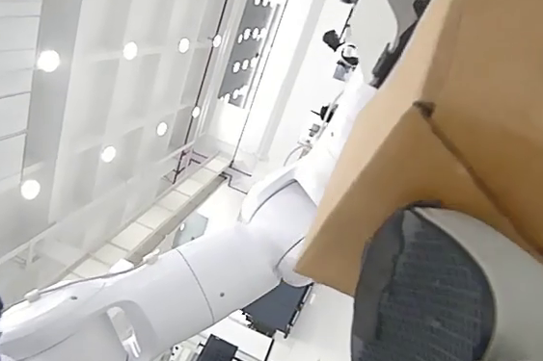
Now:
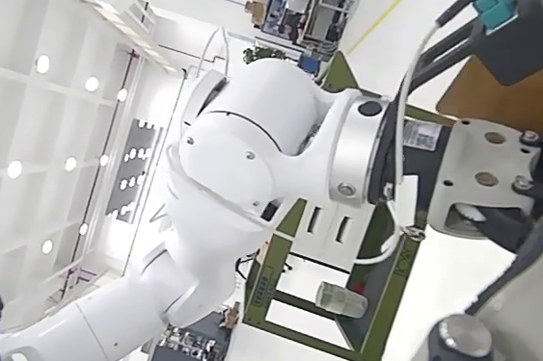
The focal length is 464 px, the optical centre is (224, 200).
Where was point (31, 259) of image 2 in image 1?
[147, 140]
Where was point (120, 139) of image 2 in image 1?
[234, 18]
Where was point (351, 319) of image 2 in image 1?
hidden
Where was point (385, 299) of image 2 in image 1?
out of view
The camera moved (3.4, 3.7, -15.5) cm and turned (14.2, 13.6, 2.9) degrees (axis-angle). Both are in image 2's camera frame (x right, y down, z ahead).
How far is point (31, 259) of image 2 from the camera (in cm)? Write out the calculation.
Same point in image 1: (147, 140)
Lens distortion: small
With the camera's turn undone = (147, 140) rotated by (-14.2, -13.6, -2.9) degrees = (26, 263)
Shift in x = 26 − 31 = -5 px, too small to triangulate
Depth by eye ≈ 639.2 cm
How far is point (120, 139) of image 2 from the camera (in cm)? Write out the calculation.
Same point in image 1: (234, 18)
Lens distortion: small
With the camera's turn undone = (234, 18) rotated by (-14.2, -13.6, -2.9) degrees = (119, 141)
Shift in y = 141 − 139 = 2 px, too small to triangulate
Depth by eye ≈ 723.4 cm
